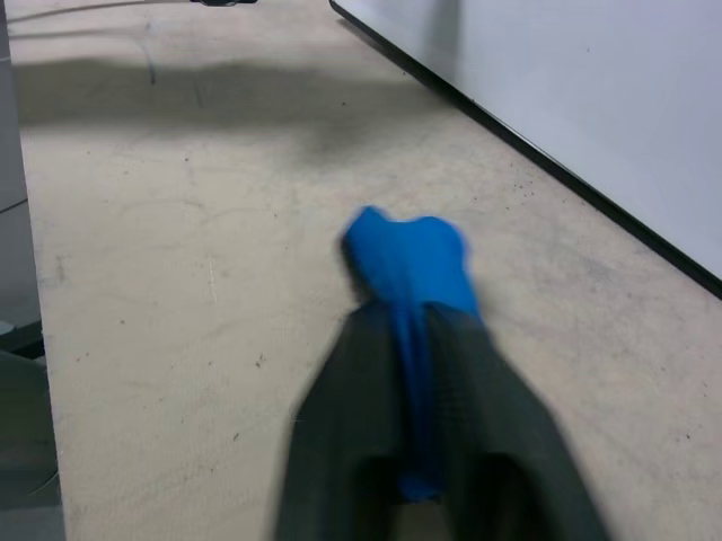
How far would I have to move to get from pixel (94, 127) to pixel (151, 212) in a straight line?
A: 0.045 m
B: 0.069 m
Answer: B: 0.069 m
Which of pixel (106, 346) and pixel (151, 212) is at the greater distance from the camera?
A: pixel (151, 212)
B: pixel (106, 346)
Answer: A: pixel (151, 212)
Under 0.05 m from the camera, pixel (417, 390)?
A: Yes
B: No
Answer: B: No
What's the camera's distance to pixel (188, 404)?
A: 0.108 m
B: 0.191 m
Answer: A: 0.108 m
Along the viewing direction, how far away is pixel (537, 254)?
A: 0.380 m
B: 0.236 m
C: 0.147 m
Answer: C: 0.147 m
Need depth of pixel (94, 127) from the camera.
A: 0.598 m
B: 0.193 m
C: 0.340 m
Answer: B: 0.193 m
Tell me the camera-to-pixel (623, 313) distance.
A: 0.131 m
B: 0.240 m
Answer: A: 0.131 m
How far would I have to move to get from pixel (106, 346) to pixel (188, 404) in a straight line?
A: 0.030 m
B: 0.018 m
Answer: A: 0.030 m
